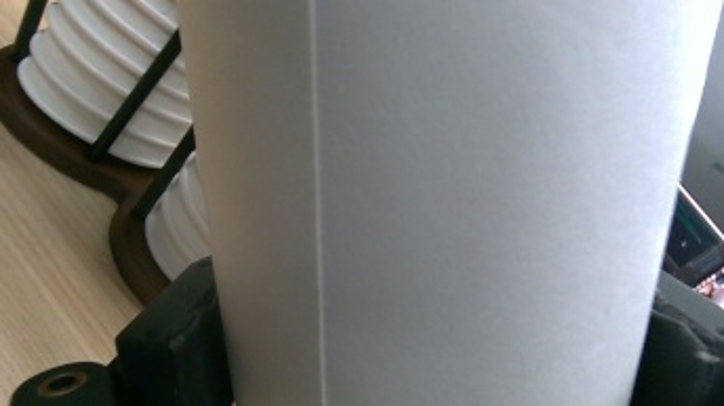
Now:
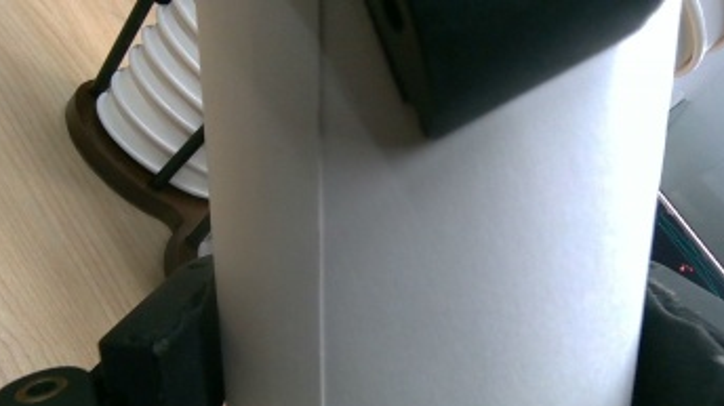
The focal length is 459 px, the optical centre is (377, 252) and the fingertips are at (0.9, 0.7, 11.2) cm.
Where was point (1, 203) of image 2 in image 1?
out of view
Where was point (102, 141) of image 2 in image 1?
[26, 111]
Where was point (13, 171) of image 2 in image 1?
out of view
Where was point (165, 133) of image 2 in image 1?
[96, 99]
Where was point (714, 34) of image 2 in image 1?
out of view
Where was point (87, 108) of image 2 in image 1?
[7, 75]
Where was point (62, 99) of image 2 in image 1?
out of view
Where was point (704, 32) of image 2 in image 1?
out of view
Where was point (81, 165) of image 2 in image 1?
[6, 138]
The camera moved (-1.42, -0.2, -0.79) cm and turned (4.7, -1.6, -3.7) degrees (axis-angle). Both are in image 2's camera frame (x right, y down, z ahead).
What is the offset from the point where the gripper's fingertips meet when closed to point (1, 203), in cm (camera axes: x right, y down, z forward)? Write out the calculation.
Same point in image 1: out of view, so can't triangulate
Depth ≈ 17.1 cm
Right of the camera ≈ -14.2 cm
Down from the camera ≈ -1.9 cm
Offset = (right, down, depth) - fingertips = (-14.2, -1.9, 17.1) - (0.9, 0.7, 11.2) = (-15.1, -2.6, 5.9) cm
Between the fingers? no
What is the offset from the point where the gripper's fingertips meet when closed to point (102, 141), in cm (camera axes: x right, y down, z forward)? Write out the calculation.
Same point in image 1: (26, 111)
Lens distortion: small
Without the rotation = (26, 111) rotated by (-4.7, 1.6, 3.7) degrees = (62, 133)
Shift in x = 62 - 102 = -40 px
Pixels from centre = 62 - 377 = -315 px
Depth = (focal length · move right - pixels from centre · move ahead) / shift = (459 · (-1.42) - (-315) · (-0.79)) / (-40) = (-651.78 - 248.85) / (-40) = -900.63 / (-40) = 22.5 cm
Right of the camera = (x - centre x) · depth / focal length = (102 - 377) · 22.5 / 459 = -13.5 cm
Down from the camera = (y - centre y) · depth / focal length = (141 - 252) · 22.5 / 459 = -5.4 cm
Offset = (right, down, depth) - fingertips = (-13.5, -5.4, 22.5) - (0.9, 0.7, 11.2) = (-14.4, -6.1, 11.3) cm
Between the fingers? no
